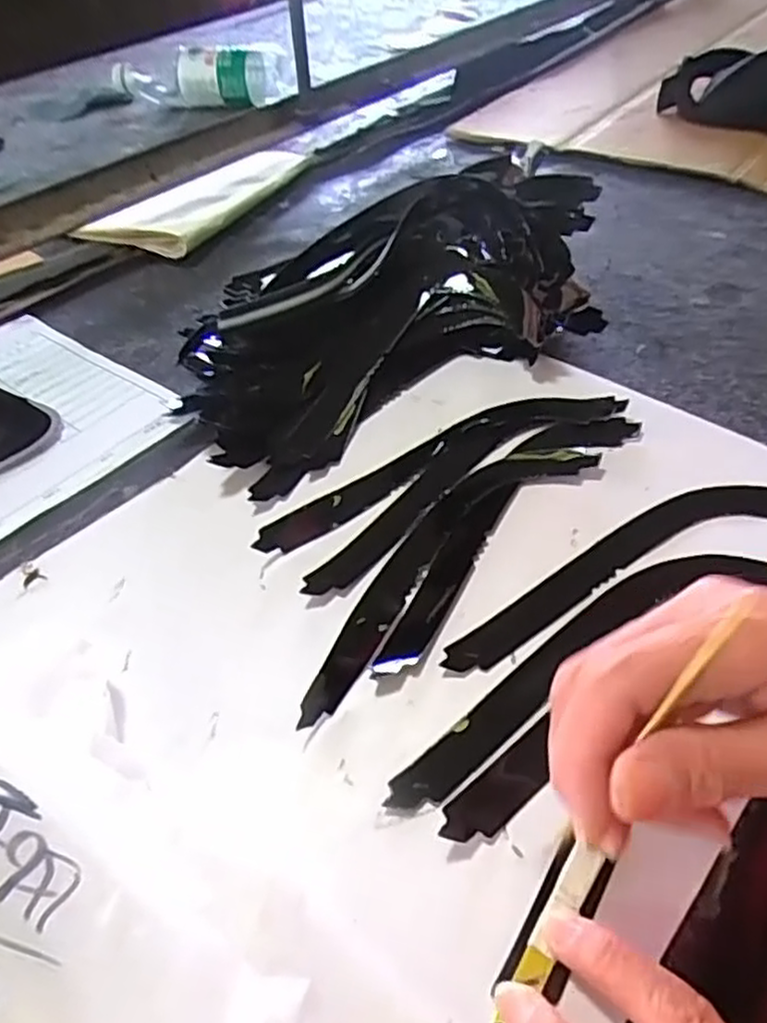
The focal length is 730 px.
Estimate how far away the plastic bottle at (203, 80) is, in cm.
95.5
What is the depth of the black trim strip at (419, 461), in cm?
39.6
